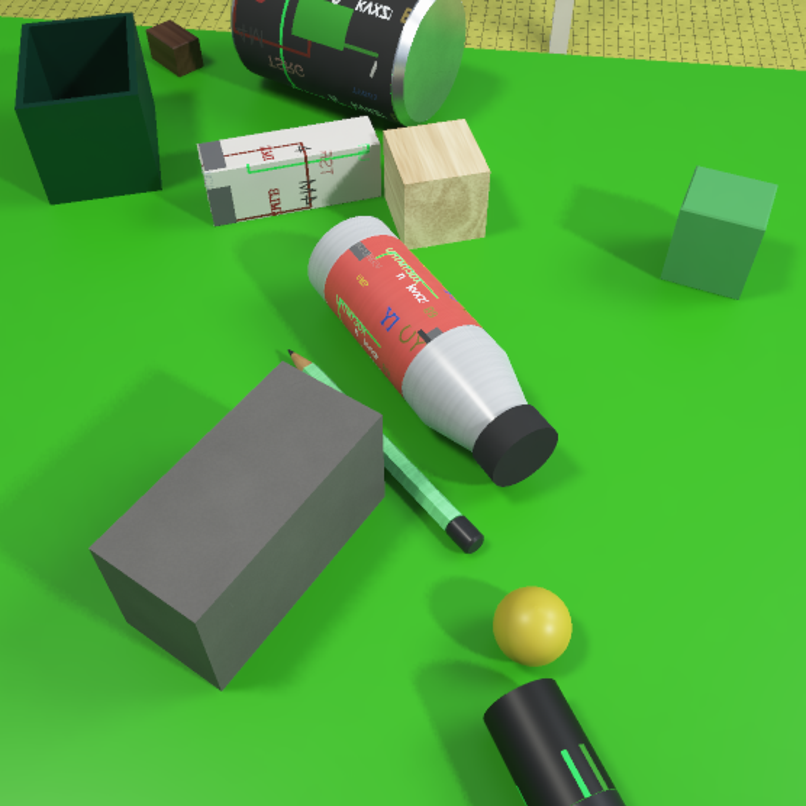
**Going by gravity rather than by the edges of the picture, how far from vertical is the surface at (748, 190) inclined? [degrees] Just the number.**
90

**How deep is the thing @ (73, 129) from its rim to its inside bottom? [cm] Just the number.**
5.2

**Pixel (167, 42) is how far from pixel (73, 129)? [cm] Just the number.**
12.2

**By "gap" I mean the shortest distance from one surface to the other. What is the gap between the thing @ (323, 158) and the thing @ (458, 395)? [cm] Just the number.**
5.7

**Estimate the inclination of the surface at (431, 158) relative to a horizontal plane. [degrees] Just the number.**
0

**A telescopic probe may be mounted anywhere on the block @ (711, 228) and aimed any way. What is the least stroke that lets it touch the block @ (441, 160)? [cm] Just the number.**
8.6

